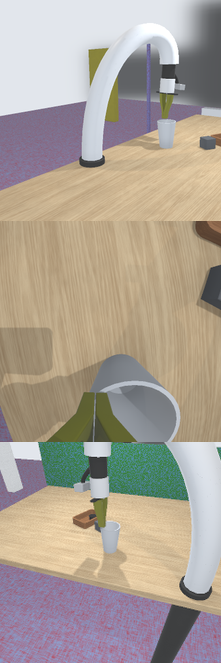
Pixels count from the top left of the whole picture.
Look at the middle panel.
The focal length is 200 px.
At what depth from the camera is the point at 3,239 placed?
0.206 meters

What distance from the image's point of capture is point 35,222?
0.204 m

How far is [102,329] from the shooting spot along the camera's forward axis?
0.742ft

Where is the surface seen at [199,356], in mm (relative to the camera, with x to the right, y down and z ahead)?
(112, 31, 234)

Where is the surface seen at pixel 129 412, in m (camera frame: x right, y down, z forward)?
(0.021, 0.084, 0.196)

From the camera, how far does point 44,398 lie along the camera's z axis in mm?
238

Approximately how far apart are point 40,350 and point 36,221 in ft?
0.521

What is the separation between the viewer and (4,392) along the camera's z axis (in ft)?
0.774

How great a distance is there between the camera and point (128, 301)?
8.74 inches

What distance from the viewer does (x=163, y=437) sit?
14.0 cm

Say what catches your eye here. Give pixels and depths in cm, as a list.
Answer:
- cup (138, 403): 20.4 cm

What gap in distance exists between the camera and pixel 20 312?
0.220 metres
